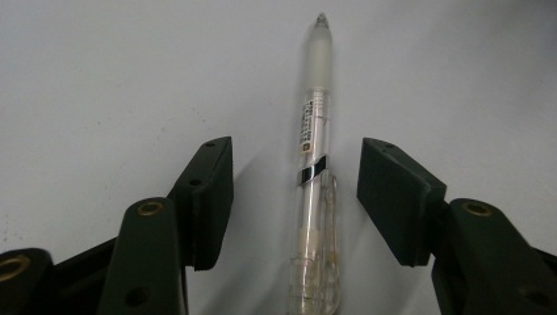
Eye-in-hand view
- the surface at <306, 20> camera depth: 154 millimeters
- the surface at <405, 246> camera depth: 74 millimeters
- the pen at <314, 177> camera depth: 105 millimeters
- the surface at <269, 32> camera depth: 148 millimeters
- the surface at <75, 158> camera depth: 110 millimeters
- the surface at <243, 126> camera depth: 120 millimeters
